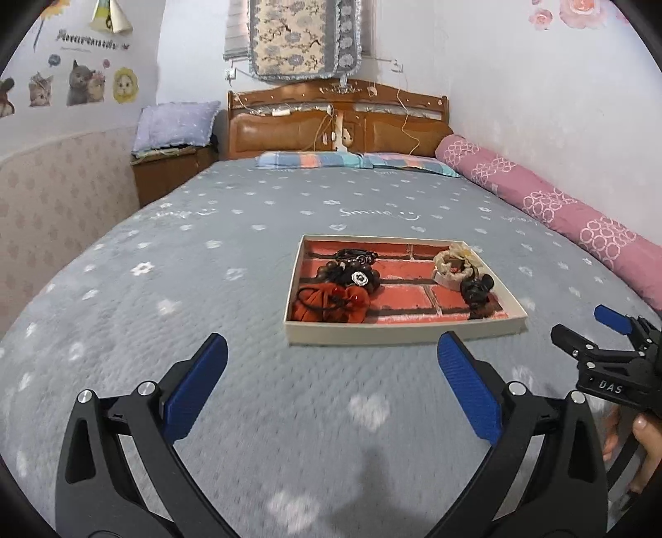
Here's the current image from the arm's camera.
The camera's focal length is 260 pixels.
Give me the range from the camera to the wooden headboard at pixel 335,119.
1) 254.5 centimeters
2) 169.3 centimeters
2
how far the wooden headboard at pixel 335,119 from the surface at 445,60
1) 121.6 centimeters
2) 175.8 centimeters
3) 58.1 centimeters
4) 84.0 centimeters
1
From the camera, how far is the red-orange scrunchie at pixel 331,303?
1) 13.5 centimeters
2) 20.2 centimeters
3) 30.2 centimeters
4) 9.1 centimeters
3
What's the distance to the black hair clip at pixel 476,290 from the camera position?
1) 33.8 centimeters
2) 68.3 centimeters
1
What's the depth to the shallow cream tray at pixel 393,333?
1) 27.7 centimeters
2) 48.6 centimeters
1
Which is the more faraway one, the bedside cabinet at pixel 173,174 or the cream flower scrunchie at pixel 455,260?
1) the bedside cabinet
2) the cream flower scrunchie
1
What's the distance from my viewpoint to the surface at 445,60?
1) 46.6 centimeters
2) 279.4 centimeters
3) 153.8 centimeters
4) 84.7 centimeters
3
